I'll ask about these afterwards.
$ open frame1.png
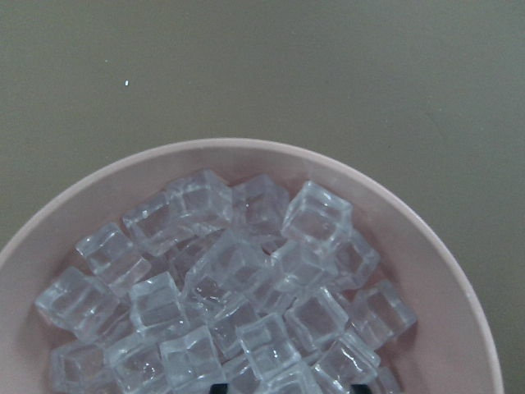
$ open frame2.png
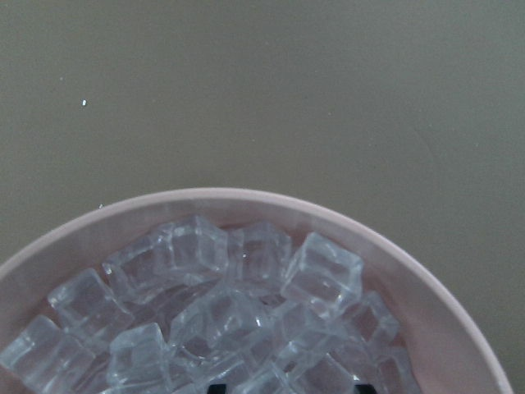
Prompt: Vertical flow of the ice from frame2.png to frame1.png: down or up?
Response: up

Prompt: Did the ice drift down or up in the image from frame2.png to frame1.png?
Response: up

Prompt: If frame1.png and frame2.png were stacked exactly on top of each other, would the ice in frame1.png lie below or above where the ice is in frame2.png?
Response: above

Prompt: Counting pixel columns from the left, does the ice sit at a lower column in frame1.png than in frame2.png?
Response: no

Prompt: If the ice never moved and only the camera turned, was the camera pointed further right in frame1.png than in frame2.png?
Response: no

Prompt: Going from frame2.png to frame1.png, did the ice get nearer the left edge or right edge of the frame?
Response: right edge

